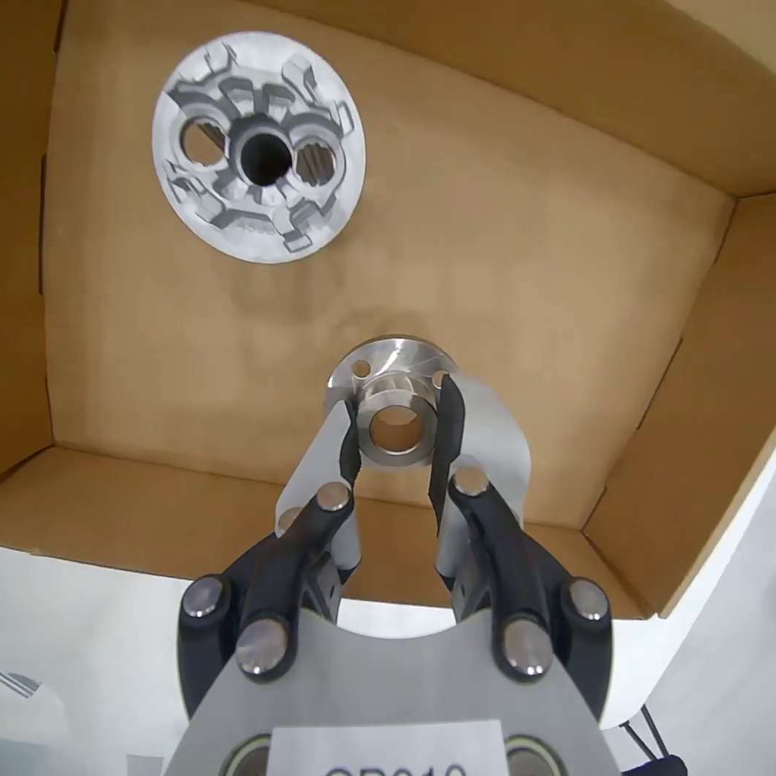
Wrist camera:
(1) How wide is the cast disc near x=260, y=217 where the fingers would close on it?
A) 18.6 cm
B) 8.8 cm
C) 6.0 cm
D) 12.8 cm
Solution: C) 6.0 cm
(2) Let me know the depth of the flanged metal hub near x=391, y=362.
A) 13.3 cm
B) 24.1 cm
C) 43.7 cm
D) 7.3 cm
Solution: A) 13.3 cm
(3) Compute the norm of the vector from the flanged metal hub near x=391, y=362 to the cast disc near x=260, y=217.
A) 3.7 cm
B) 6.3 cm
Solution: B) 6.3 cm
